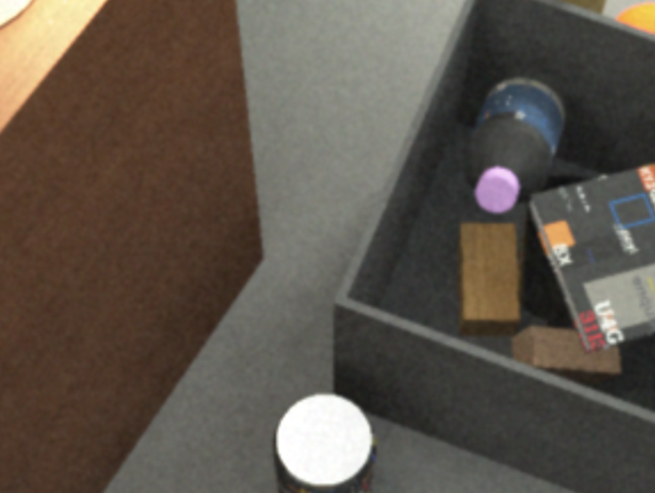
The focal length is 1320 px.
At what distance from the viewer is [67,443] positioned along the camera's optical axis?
952mm

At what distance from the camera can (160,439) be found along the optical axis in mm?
1113

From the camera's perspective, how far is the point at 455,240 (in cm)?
118.7

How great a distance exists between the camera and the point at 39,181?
708mm

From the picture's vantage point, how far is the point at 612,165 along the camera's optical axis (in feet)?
3.921

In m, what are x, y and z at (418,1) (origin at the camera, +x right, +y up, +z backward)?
(0.089, 0.237, -1.296)

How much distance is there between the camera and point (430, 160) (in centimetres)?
113.7

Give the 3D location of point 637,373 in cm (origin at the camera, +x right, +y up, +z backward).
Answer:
(25.6, -10.4, -107.7)

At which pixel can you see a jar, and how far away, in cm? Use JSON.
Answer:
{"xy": [325, 459], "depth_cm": 97.0}

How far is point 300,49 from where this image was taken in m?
1.273

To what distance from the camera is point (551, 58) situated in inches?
42.96
